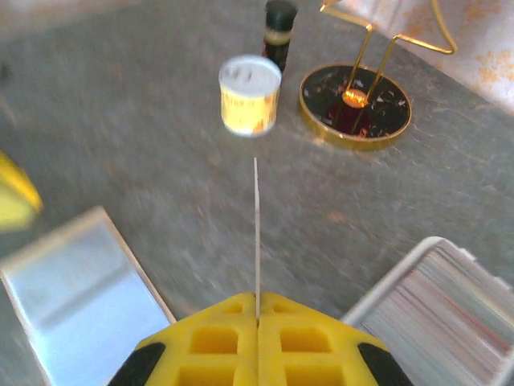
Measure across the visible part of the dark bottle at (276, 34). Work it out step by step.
Actual size ≈ 3.3 cm
Opposite edges: (265, 32), (290, 37)
Size in the image = √((290 - 265)² + (37 - 32)²) = 25 px
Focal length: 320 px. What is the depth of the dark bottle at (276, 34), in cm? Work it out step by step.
Depth = focal length · actual size / size in the image = 320 · 3.3 / 25 = 42.2 cm
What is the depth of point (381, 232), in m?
0.34
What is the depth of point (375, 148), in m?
0.41
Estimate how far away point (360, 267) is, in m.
0.32
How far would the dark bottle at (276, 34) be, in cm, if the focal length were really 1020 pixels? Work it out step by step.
Depth = focal length · actual size / size in the image = 1020 · 3.3 / 25 = 134.6 cm
